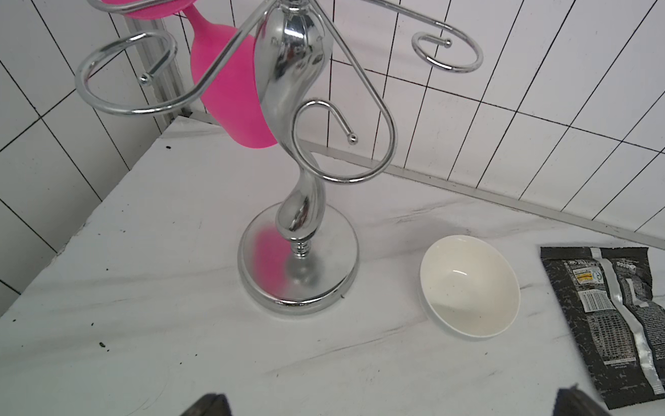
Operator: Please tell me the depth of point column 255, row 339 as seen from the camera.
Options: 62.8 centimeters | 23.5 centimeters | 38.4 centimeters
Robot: 38.4 centimeters
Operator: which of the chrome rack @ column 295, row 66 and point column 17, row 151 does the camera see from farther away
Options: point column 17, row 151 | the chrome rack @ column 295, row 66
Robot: point column 17, row 151
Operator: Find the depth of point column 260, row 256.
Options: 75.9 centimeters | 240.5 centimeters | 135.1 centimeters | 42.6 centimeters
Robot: 42.6 centimeters
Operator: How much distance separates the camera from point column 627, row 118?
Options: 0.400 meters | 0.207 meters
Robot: 0.400 meters
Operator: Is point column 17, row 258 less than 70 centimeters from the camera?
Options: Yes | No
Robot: Yes
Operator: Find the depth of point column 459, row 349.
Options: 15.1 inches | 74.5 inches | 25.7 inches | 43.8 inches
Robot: 15.1 inches
